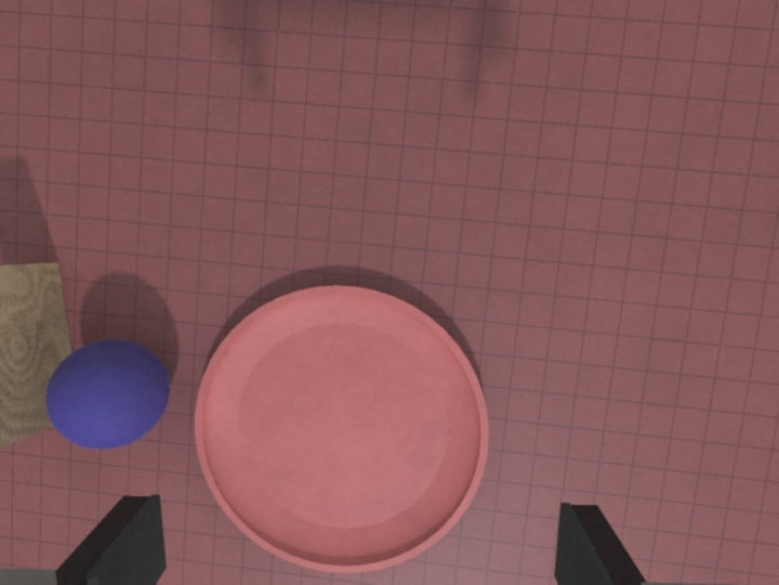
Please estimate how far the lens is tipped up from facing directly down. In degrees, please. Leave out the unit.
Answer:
6
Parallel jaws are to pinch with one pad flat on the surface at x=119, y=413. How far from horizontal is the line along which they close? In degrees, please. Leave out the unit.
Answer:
50
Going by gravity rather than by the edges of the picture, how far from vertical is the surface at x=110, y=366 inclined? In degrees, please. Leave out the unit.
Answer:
38
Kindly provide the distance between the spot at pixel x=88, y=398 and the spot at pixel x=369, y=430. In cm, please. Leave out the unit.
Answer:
14.3
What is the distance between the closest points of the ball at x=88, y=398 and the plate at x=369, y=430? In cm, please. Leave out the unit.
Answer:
1.5
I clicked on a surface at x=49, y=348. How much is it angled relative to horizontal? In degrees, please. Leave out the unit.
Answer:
90
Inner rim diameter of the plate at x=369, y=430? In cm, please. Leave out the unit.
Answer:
15.6
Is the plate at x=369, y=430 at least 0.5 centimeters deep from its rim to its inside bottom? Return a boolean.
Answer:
true
